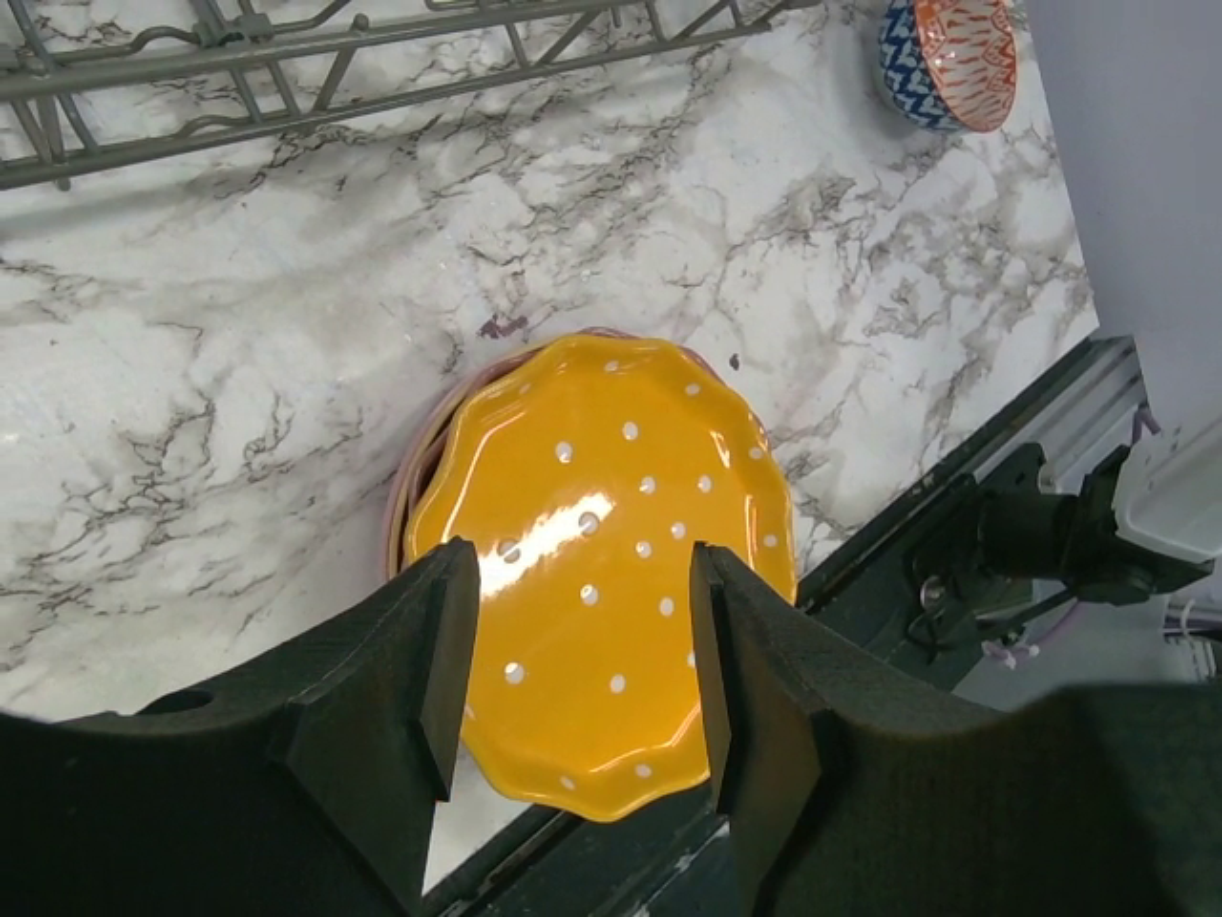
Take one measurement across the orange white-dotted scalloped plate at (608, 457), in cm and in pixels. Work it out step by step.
True span ≈ 19.3 cm
Edges: (542, 350), (680, 788)
Span in pixels = sqrt((680 - 542)^2 + (788 - 350)^2) = 459 px
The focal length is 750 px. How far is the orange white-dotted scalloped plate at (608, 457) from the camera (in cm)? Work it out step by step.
Depth = focal length * true span / span in pixels = 750 * 19.3 / 459 = 31.5 cm
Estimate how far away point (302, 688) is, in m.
0.08
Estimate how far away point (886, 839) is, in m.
0.05
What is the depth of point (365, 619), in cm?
10.0
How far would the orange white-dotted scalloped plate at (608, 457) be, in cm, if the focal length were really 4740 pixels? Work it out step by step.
Depth = focal length * true span / span in pixels = 4740 * 19.3 / 459 = 199.3 cm
